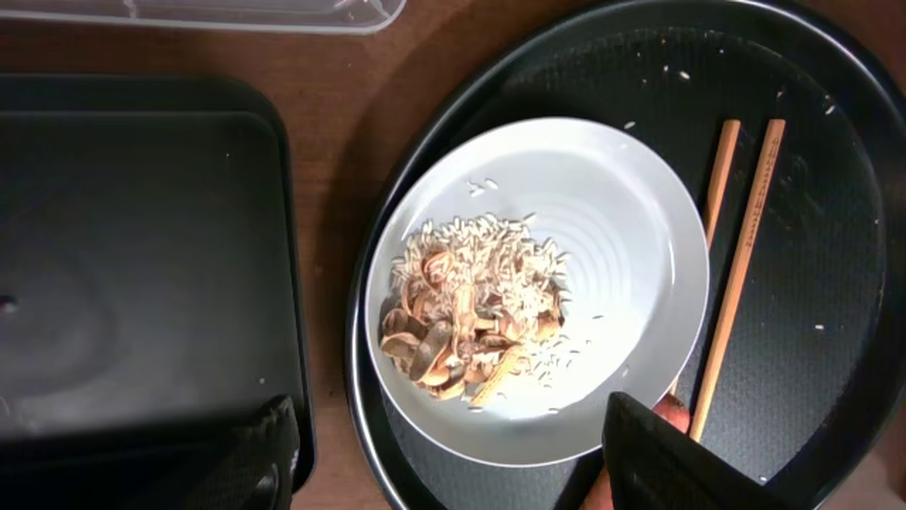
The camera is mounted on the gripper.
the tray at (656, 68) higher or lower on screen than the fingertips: higher
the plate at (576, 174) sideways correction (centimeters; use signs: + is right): +6.4
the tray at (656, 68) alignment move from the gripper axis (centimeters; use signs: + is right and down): (+10.7, -5.5)
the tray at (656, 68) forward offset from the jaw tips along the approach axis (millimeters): 190
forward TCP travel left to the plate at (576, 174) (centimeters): 16.3
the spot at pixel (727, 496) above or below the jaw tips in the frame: below
